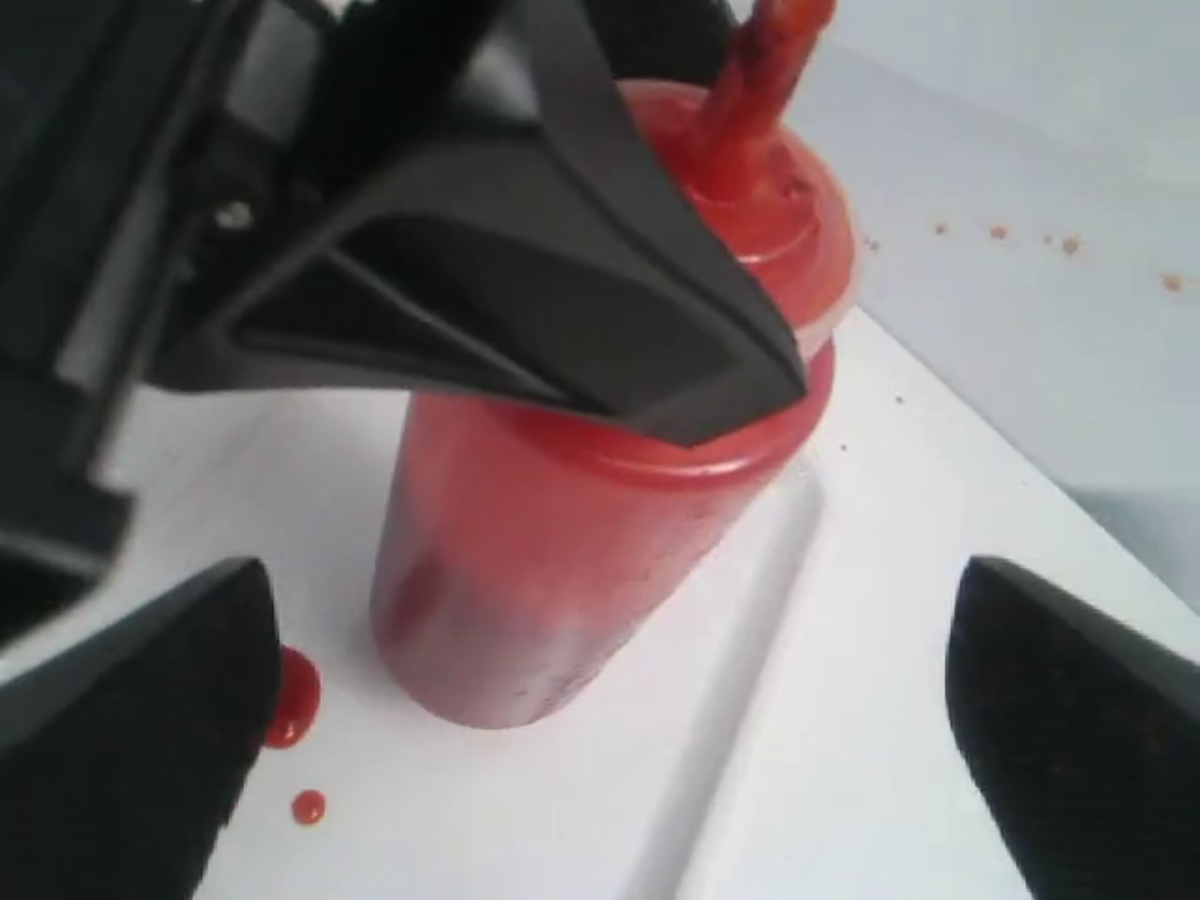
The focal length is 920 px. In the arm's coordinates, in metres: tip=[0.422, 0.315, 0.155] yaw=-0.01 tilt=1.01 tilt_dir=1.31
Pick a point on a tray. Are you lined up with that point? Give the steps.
Tray: at (507, 809)
Spot straight below the gripper: (352, 866)
Gap right in the picture ≈ 0.043 m
Gap up in the picture ≈ 0.017 m
Picture right, in the arm's axes = (cos(yaw), sin(yaw)) = (cos(-0.01), sin(-0.01)) = (1.000, -0.010)
Picture up, in the arm's axes = (-sin(yaw), cos(yaw)) = (0.010, 1.000)
Move = gap right · picture right + gap up · picture up = 0.043 · (1.000, -0.010) + 0.017 · (0.010, 1.000) = (0.043, 0.017) m
Target = tip + move = (0.422, 0.315) + (0.043, 0.017) = (0.465, 0.332) m
Distance to move = √(0.043² + 0.017²) = 0.046 m
Lined up (within 0.02 m)? 0.046 ≥ 0.02, so no
